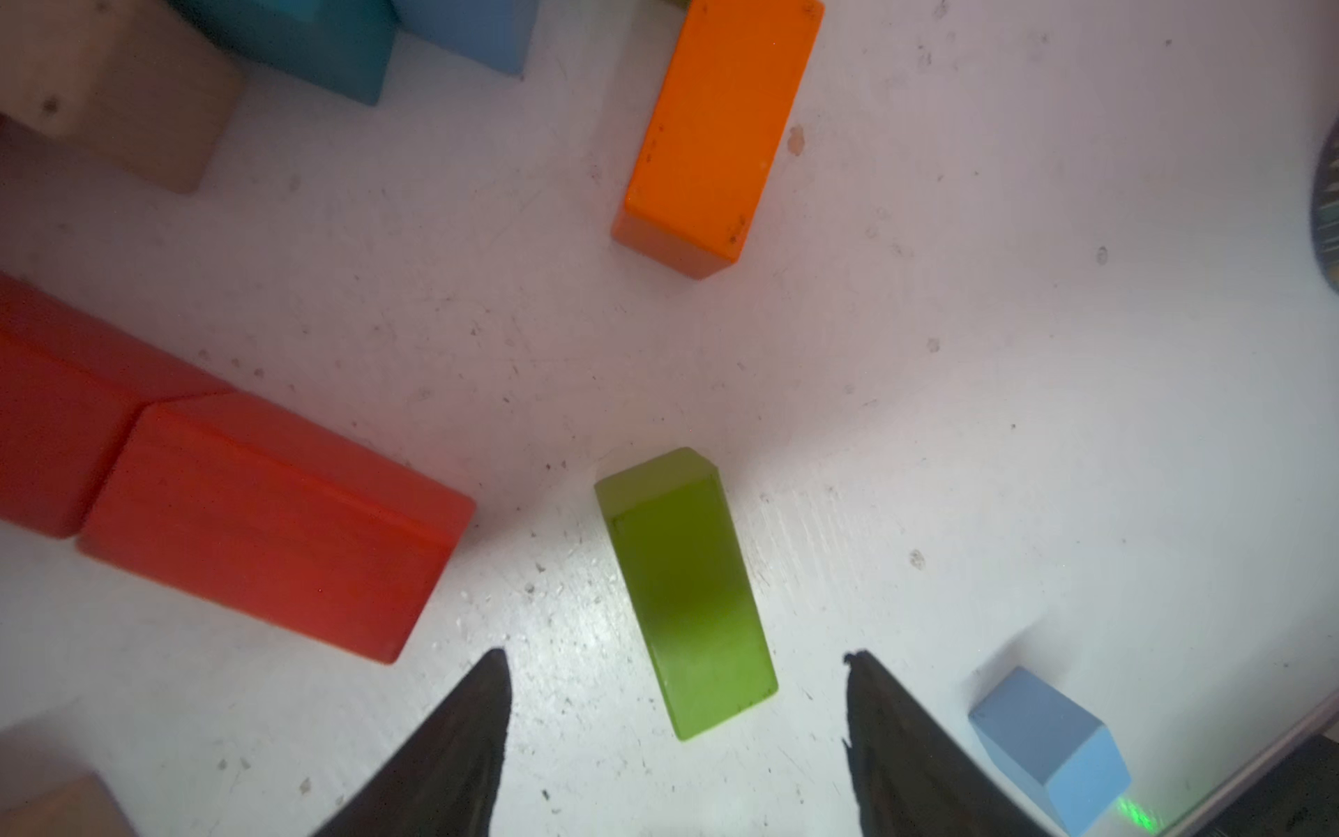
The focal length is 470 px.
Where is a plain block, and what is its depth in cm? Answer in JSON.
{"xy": [248, 510], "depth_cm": 9.1}
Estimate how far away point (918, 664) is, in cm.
16.9
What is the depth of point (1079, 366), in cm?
17.1
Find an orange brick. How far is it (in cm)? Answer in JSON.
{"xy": [746, 42], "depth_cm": 10.2}
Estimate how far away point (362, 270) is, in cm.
11.4
